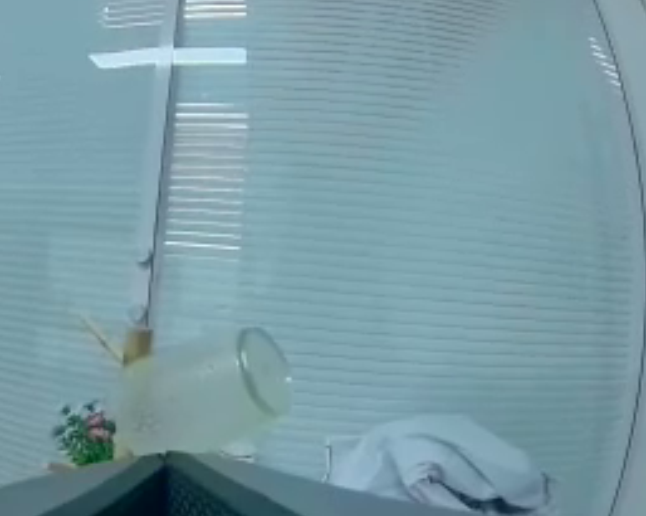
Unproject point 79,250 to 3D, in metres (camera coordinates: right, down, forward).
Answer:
(-0.444, -0.015, 0.600)

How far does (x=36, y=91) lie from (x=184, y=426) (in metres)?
0.80

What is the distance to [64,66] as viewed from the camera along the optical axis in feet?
2.04

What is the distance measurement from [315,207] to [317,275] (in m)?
0.12

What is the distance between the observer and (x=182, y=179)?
654 mm

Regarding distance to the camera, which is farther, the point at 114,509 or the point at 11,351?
the point at 11,351

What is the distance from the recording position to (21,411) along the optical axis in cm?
54.7

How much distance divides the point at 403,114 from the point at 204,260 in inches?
18.45

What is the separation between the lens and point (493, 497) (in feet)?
1.71

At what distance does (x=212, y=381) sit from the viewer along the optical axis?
0.20 metres

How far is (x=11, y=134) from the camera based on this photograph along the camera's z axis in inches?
23.09

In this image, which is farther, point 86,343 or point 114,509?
point 86,343

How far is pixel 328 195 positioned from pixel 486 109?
0.39 meters

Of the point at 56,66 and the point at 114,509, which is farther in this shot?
the point at 56,66

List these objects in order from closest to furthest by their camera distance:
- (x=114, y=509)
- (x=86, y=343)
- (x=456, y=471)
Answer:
(x=114, y=509) < (x=456, y=471) < (x=86, y=343)

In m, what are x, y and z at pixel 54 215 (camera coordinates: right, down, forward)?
(-0.504, -0.087, 0.595)

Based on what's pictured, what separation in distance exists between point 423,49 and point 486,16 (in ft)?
0.68

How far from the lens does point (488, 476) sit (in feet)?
1.72

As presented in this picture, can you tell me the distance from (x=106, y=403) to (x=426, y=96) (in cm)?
85.0

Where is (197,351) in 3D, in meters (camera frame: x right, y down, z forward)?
(-0.071, 0.055, 0.210)

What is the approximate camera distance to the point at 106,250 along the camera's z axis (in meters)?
0.61

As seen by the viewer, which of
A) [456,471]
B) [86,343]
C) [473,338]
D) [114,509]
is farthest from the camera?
[473,338]

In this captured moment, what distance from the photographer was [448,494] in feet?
1.70
